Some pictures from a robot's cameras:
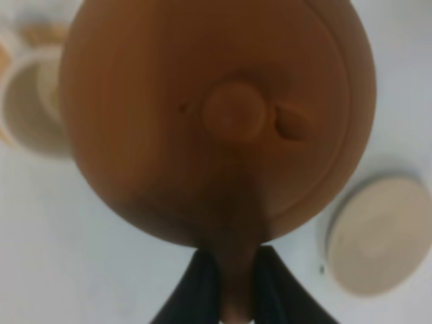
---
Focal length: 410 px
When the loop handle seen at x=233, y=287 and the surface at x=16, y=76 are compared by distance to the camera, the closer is the loop handle seen at x=233, y=287.
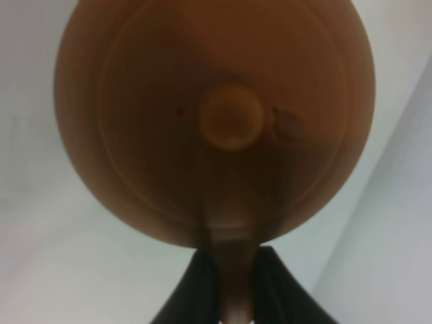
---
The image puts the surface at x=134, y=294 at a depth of 28 cm.
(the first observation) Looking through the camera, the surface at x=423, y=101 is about 32 cm away.
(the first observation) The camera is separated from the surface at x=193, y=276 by 10 cm.
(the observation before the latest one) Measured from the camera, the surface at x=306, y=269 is 32 cm away.
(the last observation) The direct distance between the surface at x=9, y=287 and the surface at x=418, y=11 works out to 32 cm.
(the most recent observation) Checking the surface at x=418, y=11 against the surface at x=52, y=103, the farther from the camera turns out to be the surface at x=418, y=11.
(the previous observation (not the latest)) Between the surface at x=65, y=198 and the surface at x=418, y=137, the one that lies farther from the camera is the surface at x=418, y=137.
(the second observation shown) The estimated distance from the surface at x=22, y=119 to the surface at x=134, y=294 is 17 cm.
